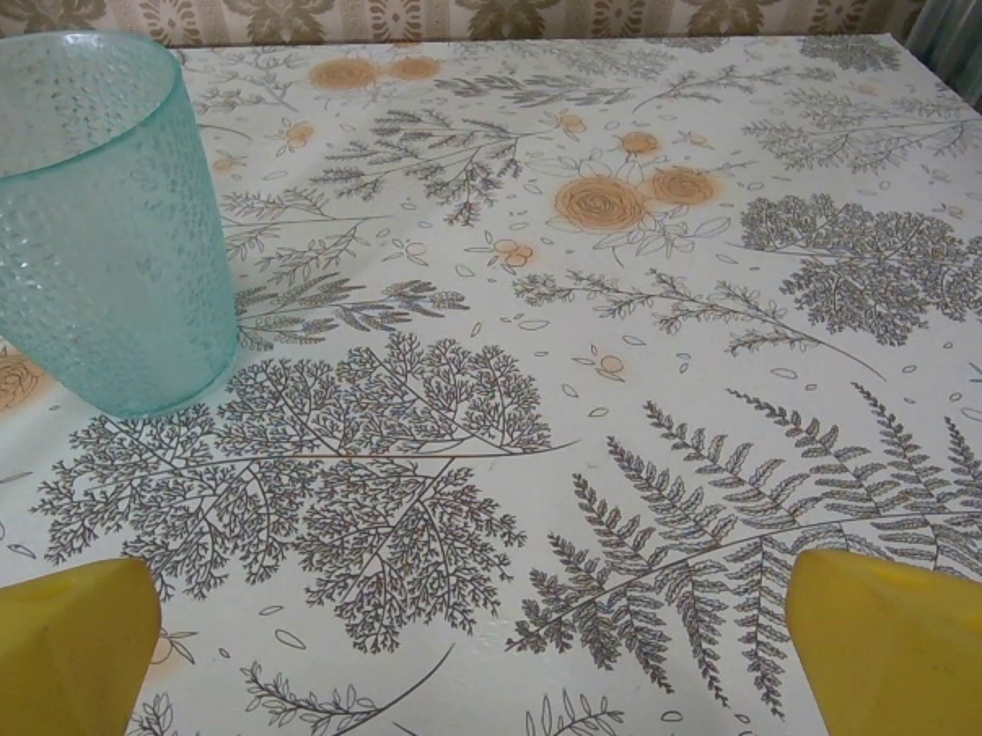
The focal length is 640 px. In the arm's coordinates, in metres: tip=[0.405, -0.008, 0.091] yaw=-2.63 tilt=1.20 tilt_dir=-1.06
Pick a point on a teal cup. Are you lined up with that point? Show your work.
Teal cup: pixel (88, 223)
Going straight down, the gripper lands at: (476, 721)
Offset right in the picture: about -0.085 m
Offset up in the picture: about 0.080 m
Picture right, in the arm's axes = (cos(yaw), sin(yaw)) = (cos(-2.63), sin(-2.63)) = (-0.872, -0.490)
Picture up, in the arm's axes = (-sin(yaw), cos(yaw)) = (0.490, -0.872)
Move = offset right * picture right + offset up * picture up = -0.085 * (-0.872, -0.490) + 0.080 * (0.490, -0.872) = (0.113, -0.028) m
New position = tip + move = (0.405, -0.008) + (0.113, -0.028) = (0.518, -0.036) m
Length of the move = sqrt(0.113^2 + (-0.028)^2) = 0.116 m
Lined up (within 0.02 m)? 0.116 >= 0.02, so no
